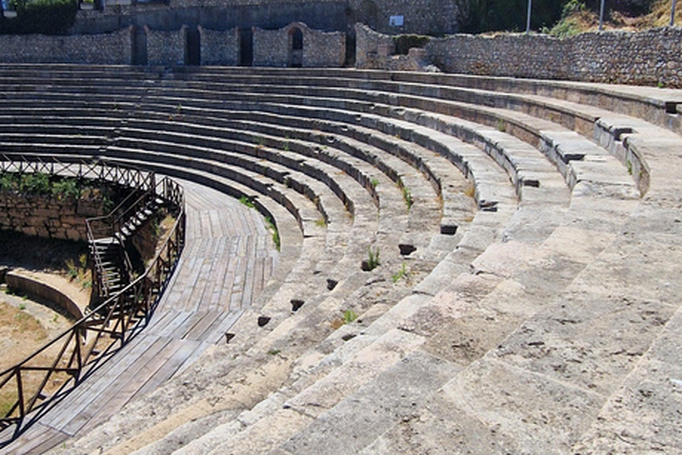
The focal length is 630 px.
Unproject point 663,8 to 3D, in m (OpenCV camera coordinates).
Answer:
(10.40, -7.13, 20.51)

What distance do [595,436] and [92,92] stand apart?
23.8m

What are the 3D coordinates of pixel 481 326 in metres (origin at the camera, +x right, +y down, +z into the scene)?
(0.75, 0.53, 3.54)

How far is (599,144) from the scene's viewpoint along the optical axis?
29.8 feet

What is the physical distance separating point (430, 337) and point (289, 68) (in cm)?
2037

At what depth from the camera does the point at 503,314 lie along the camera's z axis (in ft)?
12.0

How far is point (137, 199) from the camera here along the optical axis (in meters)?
16.2

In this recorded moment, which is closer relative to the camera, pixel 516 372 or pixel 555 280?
pixel 516 372

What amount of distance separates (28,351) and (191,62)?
17910mm

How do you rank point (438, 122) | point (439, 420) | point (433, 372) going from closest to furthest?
point (439, 420) → point (433, 372) → point (438, 122)

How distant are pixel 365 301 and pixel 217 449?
9.95 feet

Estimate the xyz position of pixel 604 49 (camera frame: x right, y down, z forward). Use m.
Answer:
(6.87, -4.69, 16.62)

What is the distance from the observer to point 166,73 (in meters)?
24.1

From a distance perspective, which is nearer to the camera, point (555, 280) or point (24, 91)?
point (555, 280)

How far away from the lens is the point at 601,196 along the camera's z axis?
20.0ft

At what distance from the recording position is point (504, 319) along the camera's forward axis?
361 cm

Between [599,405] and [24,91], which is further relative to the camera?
[24,91]

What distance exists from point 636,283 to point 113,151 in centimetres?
1820

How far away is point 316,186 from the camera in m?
13.0

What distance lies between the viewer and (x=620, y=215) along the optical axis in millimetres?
5417

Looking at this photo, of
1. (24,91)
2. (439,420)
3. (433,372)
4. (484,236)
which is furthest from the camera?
(24,91)

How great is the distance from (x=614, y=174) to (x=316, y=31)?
19.3 m

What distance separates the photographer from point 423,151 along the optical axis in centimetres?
1181
